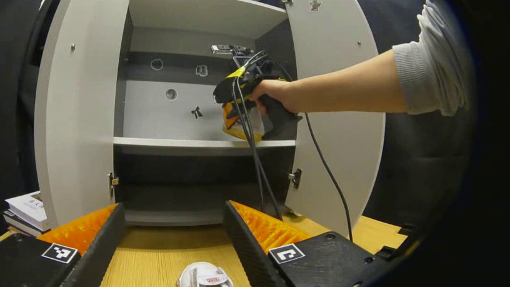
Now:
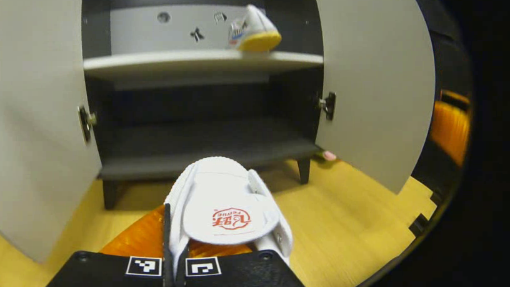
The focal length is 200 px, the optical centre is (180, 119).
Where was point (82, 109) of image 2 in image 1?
[111, 174]
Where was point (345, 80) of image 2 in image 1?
[312, 158]
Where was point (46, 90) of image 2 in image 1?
[95, 162]
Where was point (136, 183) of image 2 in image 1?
[135, 231]
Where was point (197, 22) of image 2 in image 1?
[198, 101]
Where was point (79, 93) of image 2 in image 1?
[110, 162]
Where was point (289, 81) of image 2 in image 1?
[269, 155]
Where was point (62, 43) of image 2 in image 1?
[104, 125]
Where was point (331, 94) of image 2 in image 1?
[298, 169]
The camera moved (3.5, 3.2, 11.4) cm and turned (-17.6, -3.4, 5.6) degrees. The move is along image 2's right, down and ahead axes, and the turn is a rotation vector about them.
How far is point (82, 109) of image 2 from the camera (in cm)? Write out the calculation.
Match in image 1: (111, 174)
Lens distortion: too large to triangulate
Estimated depth ≈ 25.6 cm
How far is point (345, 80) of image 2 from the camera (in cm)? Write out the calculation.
Match in image 1: (312, 158)
Lens distortion: too large to triangulate
Estimated depth ≈ 24.8 cm
